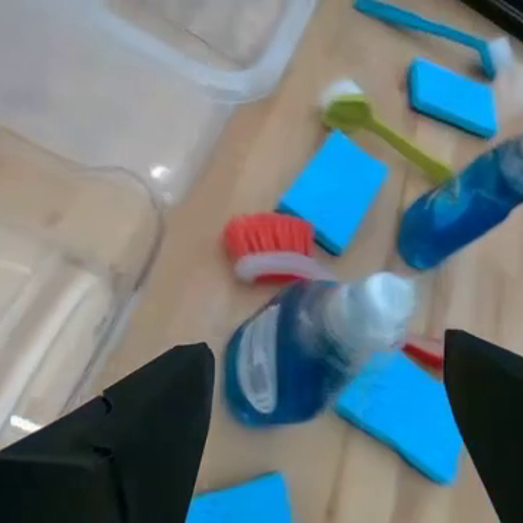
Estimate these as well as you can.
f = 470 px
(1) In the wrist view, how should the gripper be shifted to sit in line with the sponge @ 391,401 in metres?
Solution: 0.067 to the right, 0.148 down
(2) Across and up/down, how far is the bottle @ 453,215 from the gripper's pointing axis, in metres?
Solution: 0.117 to the right, 0.029 down
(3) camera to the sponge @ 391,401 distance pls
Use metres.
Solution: 0.333
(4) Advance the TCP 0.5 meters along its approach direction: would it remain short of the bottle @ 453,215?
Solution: Nope.
